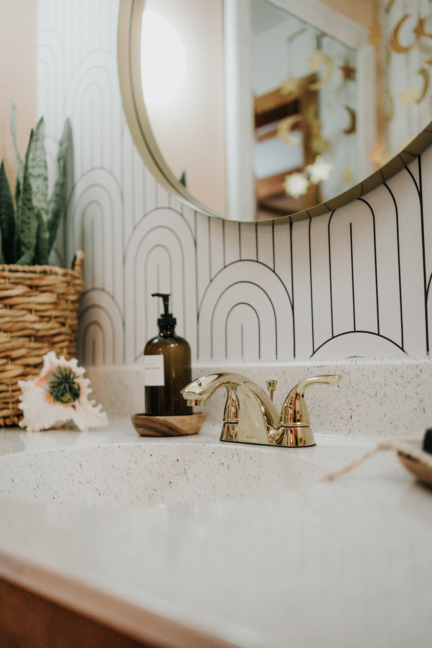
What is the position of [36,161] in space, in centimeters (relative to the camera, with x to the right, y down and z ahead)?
(-36, -33, 101)

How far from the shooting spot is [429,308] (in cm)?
64

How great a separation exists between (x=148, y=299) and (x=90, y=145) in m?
0.43

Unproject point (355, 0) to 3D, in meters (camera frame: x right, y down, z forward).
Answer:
(0.19, -0.45, 0.69)

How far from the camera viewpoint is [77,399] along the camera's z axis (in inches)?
34.7

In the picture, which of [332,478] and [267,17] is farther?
[267,17]

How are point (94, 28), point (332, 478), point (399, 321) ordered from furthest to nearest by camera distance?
point (94, 28) > point (399, 321) > point (332, 478)

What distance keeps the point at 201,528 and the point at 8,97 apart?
47.0 inches

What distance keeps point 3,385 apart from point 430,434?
0.75m

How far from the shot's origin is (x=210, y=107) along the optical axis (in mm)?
889

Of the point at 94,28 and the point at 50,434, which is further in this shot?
the point at 94,28

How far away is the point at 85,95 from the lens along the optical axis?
1170mm

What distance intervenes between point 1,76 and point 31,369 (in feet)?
2.40

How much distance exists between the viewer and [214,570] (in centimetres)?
26

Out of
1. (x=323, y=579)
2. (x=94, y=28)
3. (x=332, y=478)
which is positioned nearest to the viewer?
(x=323, y=579)

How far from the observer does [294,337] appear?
0.77 metres

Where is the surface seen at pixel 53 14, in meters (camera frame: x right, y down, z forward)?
(-0.41, -0.78, 1.26)

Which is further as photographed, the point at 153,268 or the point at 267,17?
the point at 153,268

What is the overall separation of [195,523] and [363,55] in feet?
2.11

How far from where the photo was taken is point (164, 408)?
786 mm

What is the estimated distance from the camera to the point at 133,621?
0.23m

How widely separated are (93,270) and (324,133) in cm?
62

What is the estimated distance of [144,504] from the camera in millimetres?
666
